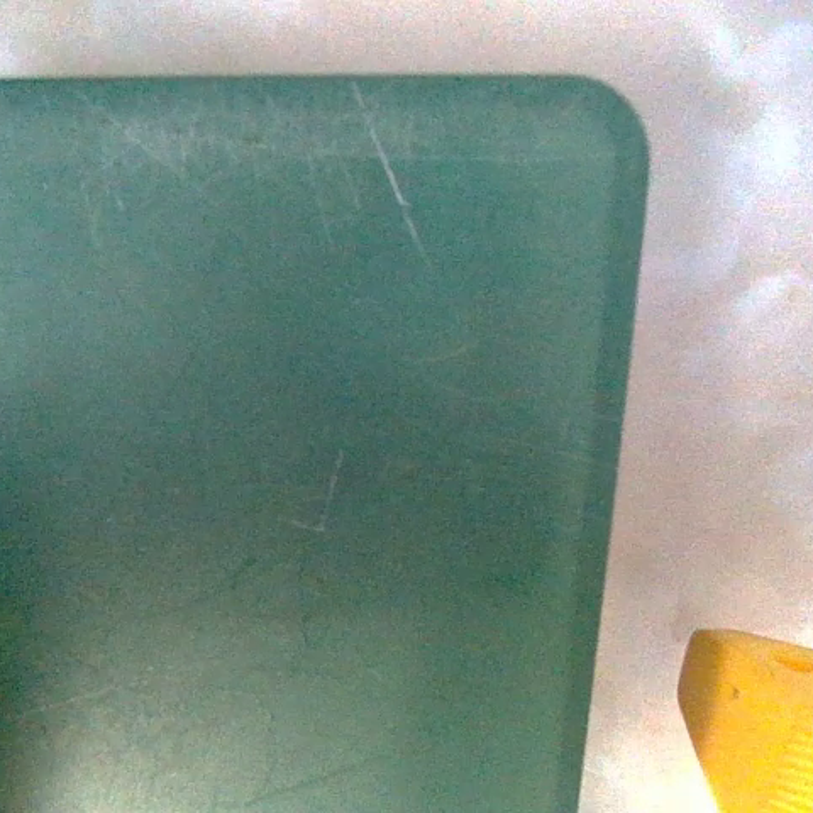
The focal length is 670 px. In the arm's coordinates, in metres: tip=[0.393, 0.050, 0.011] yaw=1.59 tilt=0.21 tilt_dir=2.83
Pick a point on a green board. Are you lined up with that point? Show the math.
Green board: pixel (232, 373)
Where the gripper would land: (355, 665)
Error right in the picture ≈ -0.013 m
Error up in the picture ≈ 0.045 m
Picture right, in the arm's axes = (cos(yaw), sin(yaw)) = (cos(1.59), sin(1.59)) = (-0.019, 1.000)
Picture up, in the arm's axes = (-sin(yaw), cos(yaw)) = (-1.000, -0.019)
Move = error right × picture right + error up × picture up = -0.013 × (-0.019, 1.000) + 0.045 × (-1.000, -0.019) = (-0.045, -0.014) m
New position = tip + move = (0.393, 0.050) + (-0.045, -0.014) = (0.348, 0.036) m
Length of the move = √((-0.045)² + (-0.014)²) = 0.047 m
Lined up (within 0.02 m)? 0.047 ≥ 0.02, so no
